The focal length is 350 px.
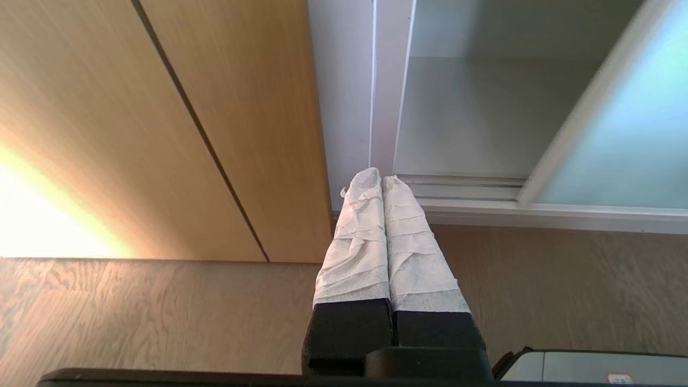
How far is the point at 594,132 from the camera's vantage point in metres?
0.639

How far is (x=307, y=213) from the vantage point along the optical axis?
626 mm

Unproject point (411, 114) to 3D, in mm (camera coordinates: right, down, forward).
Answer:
(192, -242, 1011)

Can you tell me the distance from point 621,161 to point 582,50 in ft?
2.014

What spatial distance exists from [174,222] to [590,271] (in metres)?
0.922

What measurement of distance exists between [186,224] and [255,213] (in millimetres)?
145

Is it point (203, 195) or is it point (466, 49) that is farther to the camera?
point (466, 49)

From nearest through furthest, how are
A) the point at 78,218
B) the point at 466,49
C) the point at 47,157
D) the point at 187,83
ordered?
the point at 187,83, the point at 47,157, the point at 78,218, the point at 466,49

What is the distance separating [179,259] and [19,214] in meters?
0.294

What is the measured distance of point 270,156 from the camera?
19.52 inches

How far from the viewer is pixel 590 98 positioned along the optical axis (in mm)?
574

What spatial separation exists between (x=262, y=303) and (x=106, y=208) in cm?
35.7

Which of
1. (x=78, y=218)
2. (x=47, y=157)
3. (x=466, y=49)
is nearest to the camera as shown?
(x=47, y=157)

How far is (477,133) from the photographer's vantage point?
97.2 cm

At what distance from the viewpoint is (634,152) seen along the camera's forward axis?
67.6 cm

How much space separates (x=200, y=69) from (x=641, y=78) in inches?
25.04

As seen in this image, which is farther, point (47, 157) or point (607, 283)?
point (607, 283)

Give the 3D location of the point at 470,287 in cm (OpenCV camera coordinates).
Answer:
(28.7, 20.5, 80.4)

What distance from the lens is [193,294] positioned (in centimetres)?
78.4

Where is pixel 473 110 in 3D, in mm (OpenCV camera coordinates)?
(371, -253, 1017)

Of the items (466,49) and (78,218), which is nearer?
(78,218)

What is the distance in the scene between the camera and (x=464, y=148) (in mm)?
940

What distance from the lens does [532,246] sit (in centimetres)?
86.1
